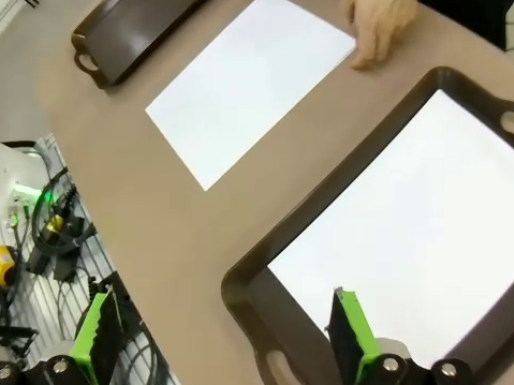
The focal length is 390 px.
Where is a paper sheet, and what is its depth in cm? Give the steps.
Location: (269, 57)
Endpoints: (174, 150), (314, 15)
Span in pixels = sqrt((314 - 174)**2 + (150 - 15)**2) = 194 px
Real span ~ 29.9 cm
Distance from the camera = focal length * real span / span in pixels = 390 * 29.9 / 194 = 60.1 cm
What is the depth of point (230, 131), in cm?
54.4
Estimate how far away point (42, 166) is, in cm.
93.0
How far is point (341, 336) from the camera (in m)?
0.111
